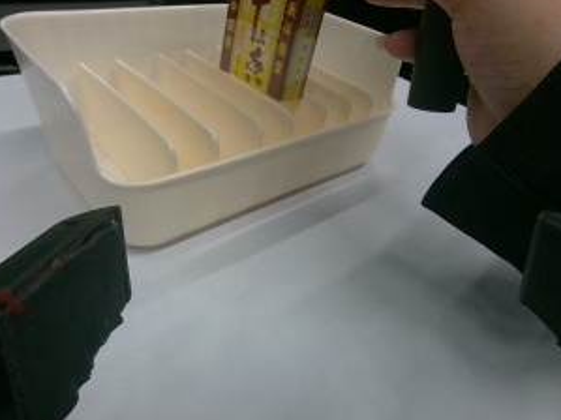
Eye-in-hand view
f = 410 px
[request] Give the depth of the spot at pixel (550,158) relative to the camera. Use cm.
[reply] About 14.2 centimetres from the camera.
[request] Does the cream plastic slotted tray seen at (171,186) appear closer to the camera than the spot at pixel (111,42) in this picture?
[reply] yes
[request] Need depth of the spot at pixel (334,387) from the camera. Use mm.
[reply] The camera is 177 millimetres from the spot at pixel (334,387).
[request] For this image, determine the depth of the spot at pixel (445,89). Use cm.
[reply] Roughly 19.0 centimetres.
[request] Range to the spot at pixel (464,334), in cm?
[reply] It's about 20.7 centimetres away.
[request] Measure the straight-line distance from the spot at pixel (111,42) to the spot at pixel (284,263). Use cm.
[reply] Just about 18.9 centimetres.
